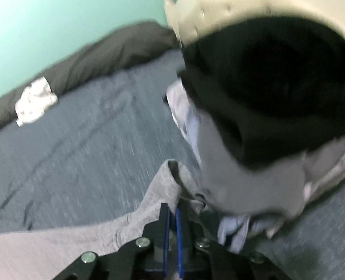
> How far into the scene is the spot at pixel (x=37, y=239), counting from the camera in cm? Number only.
18.2
> What's the depth of the spot at pixel (x=170, y=141) in this frame in cm? Number only.
32.2
> From the camera's point of view, which is nearer: the spot at pixel (x=84, y=117) or the spot at pixel (x=218, y=124)?
spot at pixel (x=218, y=124)
> How far into the scene is the spot at pixel (x=33, y=81), counting from the camera in cm? Number only.
78.4
